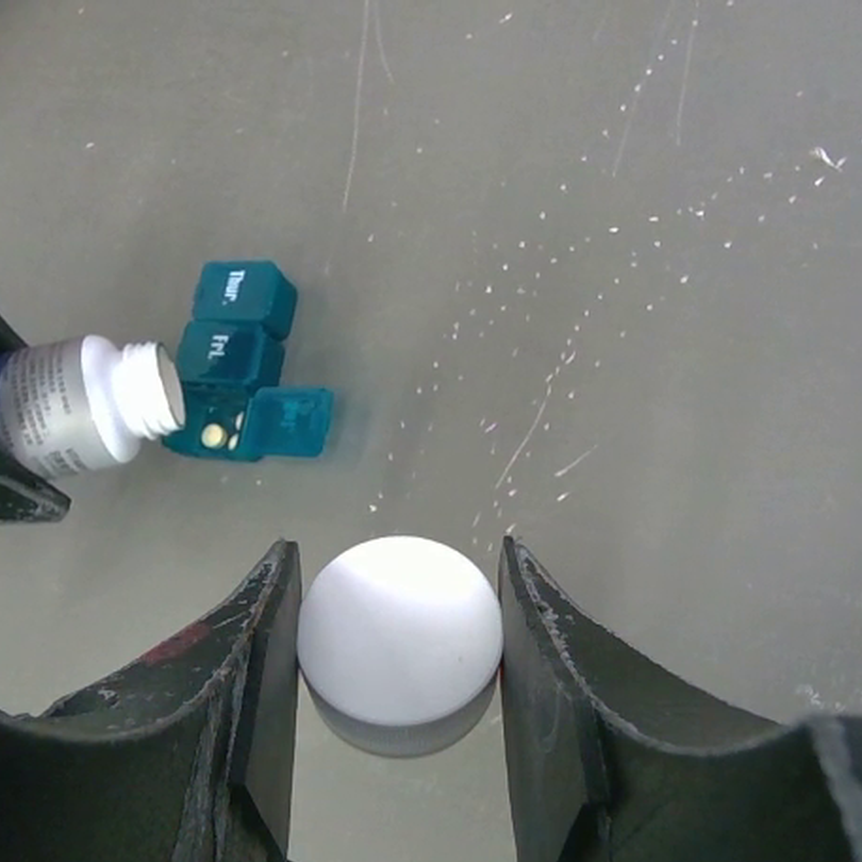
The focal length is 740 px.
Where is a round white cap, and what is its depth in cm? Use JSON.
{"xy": [400, 644], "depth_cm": 12.9}
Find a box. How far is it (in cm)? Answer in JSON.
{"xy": [244, 387], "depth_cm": 30.8}
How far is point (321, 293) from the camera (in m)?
0.34
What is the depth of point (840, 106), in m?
0.28
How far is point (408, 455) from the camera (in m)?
0.30
